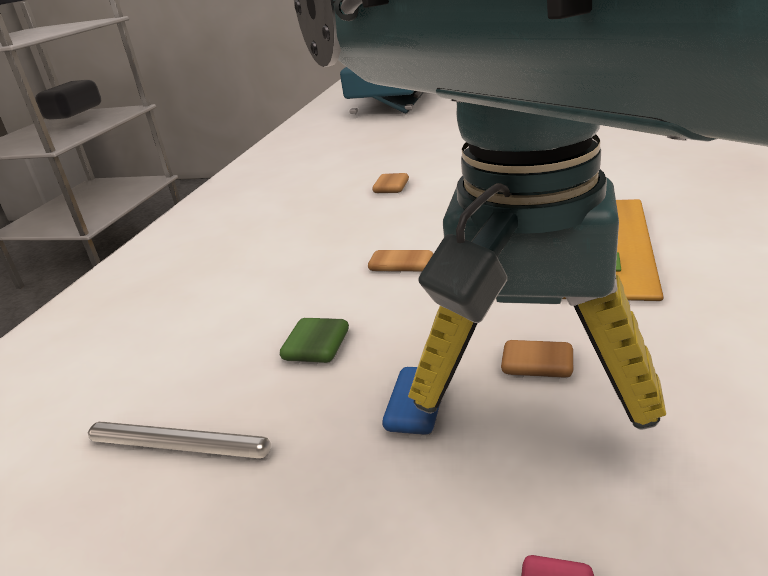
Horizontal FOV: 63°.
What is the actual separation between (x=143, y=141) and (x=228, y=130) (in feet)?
1.68

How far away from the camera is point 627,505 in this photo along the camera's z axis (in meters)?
0.34

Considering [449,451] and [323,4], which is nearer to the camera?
[323,4]

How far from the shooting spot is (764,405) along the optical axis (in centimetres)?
38.9

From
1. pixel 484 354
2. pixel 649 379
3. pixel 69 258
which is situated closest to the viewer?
pixel 649 379

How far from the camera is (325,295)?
58.1 centimetres

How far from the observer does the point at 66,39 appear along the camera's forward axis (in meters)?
3.07

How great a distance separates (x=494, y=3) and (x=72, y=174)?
342.7 centimetres

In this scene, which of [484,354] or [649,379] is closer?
[649,379]

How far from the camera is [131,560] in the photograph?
0.35 metres

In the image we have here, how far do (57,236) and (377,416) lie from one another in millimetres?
2131

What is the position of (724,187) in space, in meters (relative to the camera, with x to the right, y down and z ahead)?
(0.368, -0.109, 0.672)

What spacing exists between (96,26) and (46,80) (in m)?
1.28

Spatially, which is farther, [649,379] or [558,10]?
[649,379]

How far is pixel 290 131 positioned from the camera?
1.11 metres

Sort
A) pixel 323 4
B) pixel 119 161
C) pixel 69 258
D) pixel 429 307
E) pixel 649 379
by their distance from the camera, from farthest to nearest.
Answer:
pixel 119 161
pixel 69 258
pixel 429 307
pixel 649 379
pixel 323 4

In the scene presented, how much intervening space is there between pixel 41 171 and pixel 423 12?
3259 millimetres

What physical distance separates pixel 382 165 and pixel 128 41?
1.93 m

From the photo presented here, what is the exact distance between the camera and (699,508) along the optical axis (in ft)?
1.09

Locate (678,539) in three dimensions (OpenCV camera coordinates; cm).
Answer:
(15.0, 12.8, 31.7)

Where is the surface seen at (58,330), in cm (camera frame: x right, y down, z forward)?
(-30.9, 4.0, 59.0)

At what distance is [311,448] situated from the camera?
408 mm

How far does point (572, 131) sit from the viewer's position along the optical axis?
0.26m
